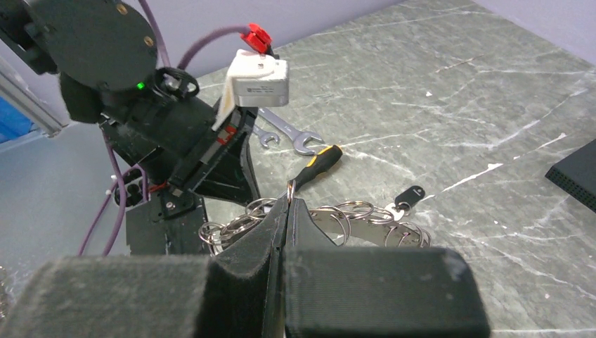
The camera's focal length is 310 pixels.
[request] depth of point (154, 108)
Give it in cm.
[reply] Close to 25.2 centimetres.
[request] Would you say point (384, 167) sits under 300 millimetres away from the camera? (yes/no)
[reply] no
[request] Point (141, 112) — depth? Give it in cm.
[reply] Around 25.1 centimetres.
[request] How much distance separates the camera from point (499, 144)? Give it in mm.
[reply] Maybe 460 millimetres.
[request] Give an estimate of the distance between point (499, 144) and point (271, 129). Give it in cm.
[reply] The distance is about 37.2 centimetres.
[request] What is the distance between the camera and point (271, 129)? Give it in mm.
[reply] The camera is 562 millimetres from point (271, 129).
